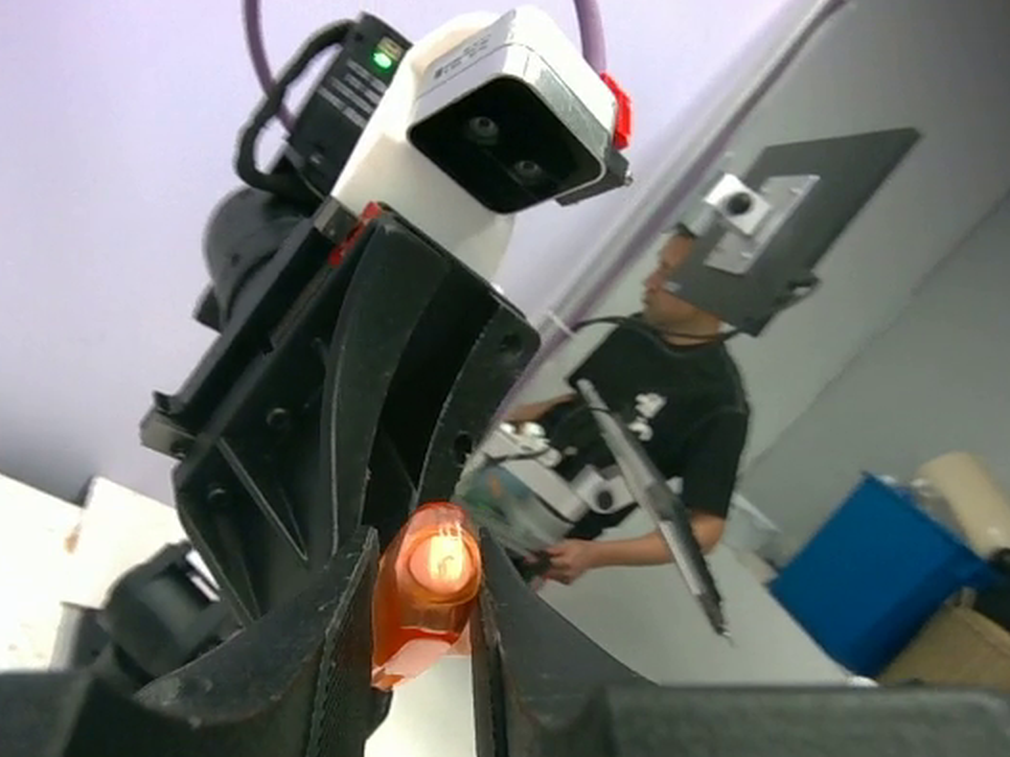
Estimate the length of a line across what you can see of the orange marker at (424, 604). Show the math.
Physical size ≈ 3.6 cm
Endpoints: (413, 675), (442, 503)
Size in the image = sqrt((442 - 413)^2 + (675 - 503)^2) = 174 px
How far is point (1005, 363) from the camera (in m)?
2.523
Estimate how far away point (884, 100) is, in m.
2.522
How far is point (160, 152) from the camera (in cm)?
63.5
